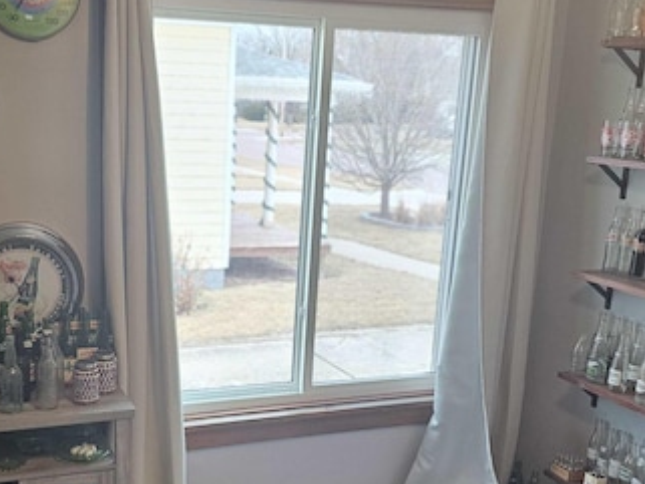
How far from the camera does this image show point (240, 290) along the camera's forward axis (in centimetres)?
328

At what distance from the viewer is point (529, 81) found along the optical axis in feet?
11.0

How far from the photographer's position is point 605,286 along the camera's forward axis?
3137 mm

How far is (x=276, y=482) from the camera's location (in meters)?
3.30

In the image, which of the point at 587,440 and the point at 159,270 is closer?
the point at 159,270

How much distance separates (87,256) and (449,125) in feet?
4.92

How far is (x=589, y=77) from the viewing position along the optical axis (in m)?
3.42

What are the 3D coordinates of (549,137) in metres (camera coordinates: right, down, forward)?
(0.86, -0.40, 3.55)

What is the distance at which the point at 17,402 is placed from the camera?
99.1 inches

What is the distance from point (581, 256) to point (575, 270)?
0.19ft

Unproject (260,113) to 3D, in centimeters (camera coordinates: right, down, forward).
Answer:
(-23, -46, 320)

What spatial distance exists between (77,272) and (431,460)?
1575 mm

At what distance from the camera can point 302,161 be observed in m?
3.29

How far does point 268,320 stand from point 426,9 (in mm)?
1270

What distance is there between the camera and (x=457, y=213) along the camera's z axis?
351cm

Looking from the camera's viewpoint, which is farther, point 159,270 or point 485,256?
point 485,256

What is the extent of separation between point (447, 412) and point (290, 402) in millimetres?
613

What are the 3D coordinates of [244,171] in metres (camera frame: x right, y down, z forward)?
(-0.29, -0.25, 3.21)

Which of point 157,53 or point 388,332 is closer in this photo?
point 157,53

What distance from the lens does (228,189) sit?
3.20m

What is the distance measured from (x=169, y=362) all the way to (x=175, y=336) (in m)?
0.09
